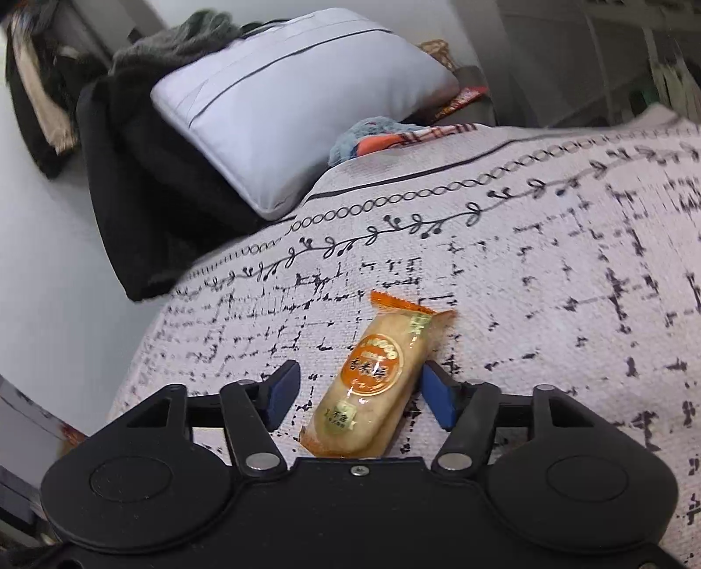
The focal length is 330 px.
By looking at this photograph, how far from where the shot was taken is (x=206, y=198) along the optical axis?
333 millimetres

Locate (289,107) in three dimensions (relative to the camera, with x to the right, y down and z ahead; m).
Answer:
(-0.079, -0.203, 0.316)

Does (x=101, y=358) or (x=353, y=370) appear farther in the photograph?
(x=101, y=358)

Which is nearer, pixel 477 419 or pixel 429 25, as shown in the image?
pixel 477 419

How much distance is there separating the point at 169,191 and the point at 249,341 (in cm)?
23.1

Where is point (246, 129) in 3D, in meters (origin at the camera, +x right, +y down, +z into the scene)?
(-0.122, -0.172, 0.306)

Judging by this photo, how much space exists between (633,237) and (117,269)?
1.866 ft

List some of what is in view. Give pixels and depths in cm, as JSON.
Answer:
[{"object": "rice-cracker packet", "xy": [377, 376], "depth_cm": 12.7}, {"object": "pillow", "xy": [285, 114], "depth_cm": 31.4}]

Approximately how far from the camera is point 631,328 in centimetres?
10.0

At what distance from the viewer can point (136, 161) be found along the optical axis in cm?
31.3

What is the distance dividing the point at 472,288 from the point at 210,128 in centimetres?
32.0

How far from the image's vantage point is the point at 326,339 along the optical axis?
0.664ft

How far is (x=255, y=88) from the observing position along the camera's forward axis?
315 mm

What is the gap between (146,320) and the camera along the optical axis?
3.789 feet

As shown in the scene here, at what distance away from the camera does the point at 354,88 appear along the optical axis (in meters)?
0.340

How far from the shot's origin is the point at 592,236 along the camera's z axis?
0.135 metres

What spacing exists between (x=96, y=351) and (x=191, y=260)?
0.975 metres

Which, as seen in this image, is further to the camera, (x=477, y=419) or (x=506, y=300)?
(x=506, y=300)
